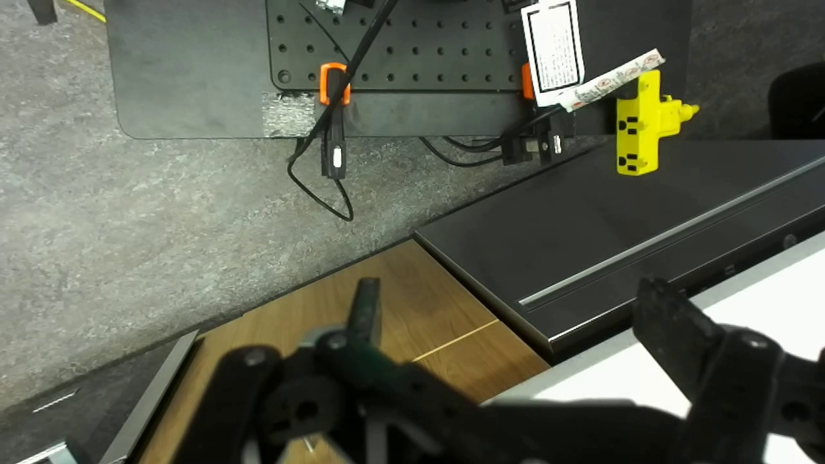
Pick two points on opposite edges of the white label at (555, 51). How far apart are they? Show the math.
Physical size ≈ 5.2 cm
Edge pixels: (528, 55), (580, 48)
Size in the image = √((580 - 528)² + (55 - 48)²) = 52 px
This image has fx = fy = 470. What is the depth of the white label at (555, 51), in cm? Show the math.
Depth = focal length · physical size / size in the image = 470 · 5.2 / 52 = 47.0 cm
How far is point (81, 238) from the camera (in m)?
1.156
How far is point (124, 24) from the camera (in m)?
0.422
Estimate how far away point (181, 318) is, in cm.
123.4
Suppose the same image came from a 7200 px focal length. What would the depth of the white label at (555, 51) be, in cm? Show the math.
Depth = focal length · physical size / size in the image = 7200 · 5.2 / 52 = 720.0 cm
